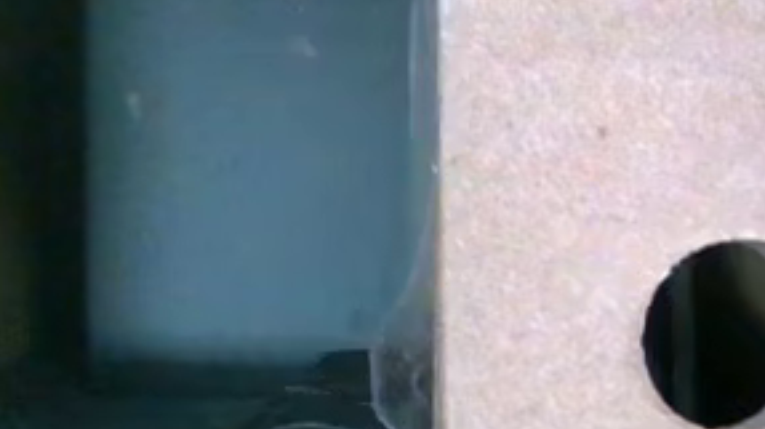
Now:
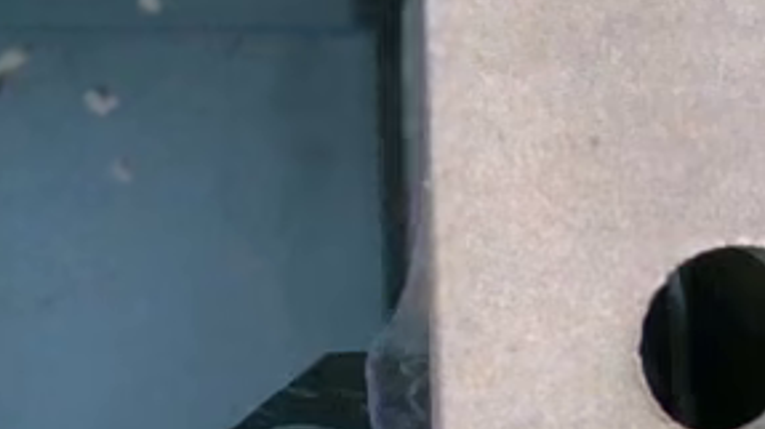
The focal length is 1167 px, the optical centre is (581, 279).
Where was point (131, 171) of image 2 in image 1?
[319, 49]
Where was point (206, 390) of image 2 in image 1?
[369, 253]
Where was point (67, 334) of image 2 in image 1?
[252, 192]
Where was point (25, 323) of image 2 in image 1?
[217, 179]
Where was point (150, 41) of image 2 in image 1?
out of view
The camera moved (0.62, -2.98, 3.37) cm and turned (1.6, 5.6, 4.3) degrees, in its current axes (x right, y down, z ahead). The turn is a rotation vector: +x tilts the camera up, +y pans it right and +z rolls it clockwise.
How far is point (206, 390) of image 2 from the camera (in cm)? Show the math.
Same point in image 1: (369, 253)
Lens distortion: small
Without the rotation = (369, 253) rotated by (-1.6, -5.6, -4.3) degrees = (249, 306)
Shift in y = 306 - 390 = -84 px
Pixels from centre = 306 - 279 = 27 px
Depth = (focal length × move down - pixels from centre × move ahead) / shift = (1167 × (-2.98) - 27 × 3.37) / (-84) = (-3477.66 - 90.99) / (-84) = -3568.65 / (-84) = 42.5 cm
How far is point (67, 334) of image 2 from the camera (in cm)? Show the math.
Same point in image 1: (252, 192)
Lens distortion: small
Without the rotation = (252, 192) rotated by (-1.6, -5.6, -4.3) degrees = (121, 252)
Shift in y = 252 - 334 = -82 px
Pixels from centre = 252 - 279 = -27 px
Depth = (focal length × move down - pixels from centre × move ahead) / shift = (1167 × (-2.98) - (-27) × 3.37) / (-82) = (-3477.66 - (-90.99)) / (-82) = -3386.67 / (-82) = 41.3 cm
